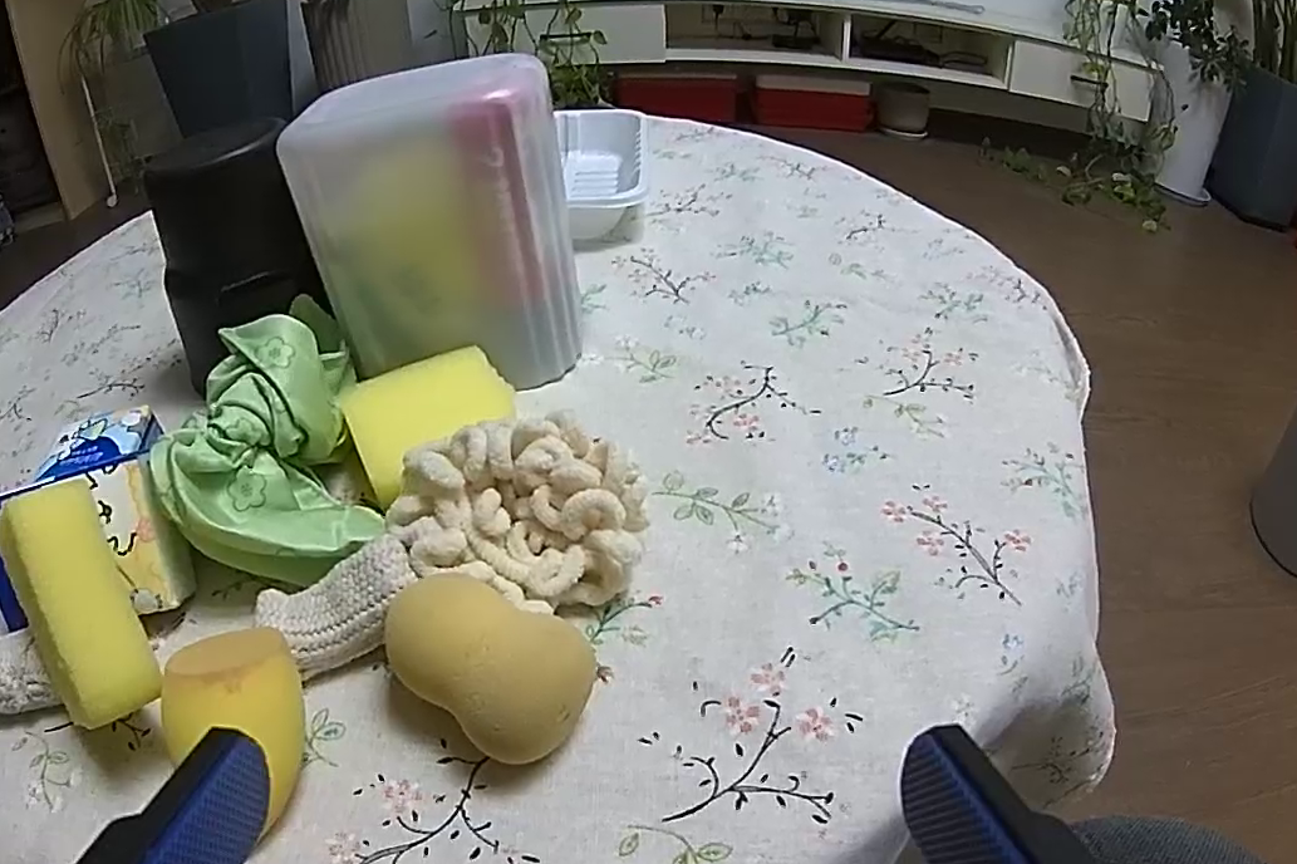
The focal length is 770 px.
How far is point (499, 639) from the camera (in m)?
0.18
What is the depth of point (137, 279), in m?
0.44
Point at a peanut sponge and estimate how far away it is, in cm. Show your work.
Pixel: (489, 666)
Edge pixels: (456, 722), (511, 603)
Size in the image = sqrt((511 - 456)**2 + (722 - 603)**2) = 131 px
Actual size ~ 3.3 cm
Depth = focal length * actual size / size in the image = 770 * 3.3 / 131 = 19.4 cm
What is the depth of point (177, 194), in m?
0.27
